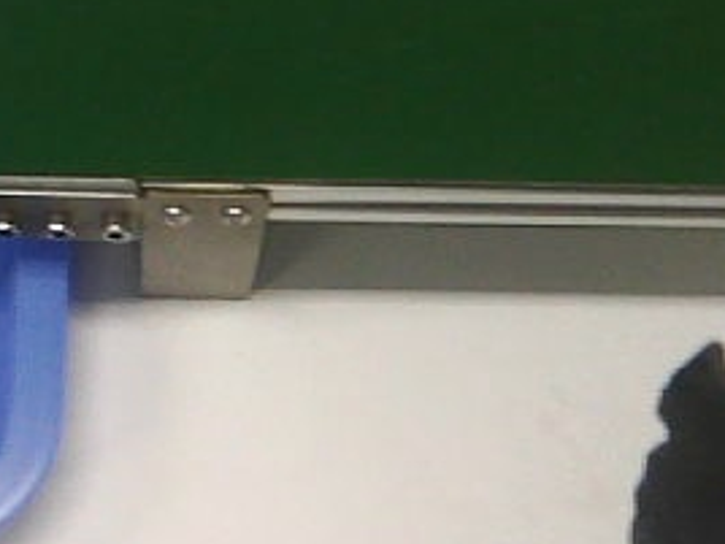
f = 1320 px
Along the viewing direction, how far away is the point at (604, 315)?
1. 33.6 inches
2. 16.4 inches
2
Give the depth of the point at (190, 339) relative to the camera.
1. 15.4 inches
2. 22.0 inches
1
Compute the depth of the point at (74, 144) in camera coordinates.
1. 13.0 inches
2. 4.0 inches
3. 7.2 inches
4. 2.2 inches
1
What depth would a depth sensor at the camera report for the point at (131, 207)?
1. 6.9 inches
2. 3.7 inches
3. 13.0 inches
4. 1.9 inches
3
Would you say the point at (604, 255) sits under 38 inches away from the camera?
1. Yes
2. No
1
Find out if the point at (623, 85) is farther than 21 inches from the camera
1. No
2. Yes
1
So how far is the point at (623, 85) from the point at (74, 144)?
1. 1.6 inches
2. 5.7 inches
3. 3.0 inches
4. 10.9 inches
2
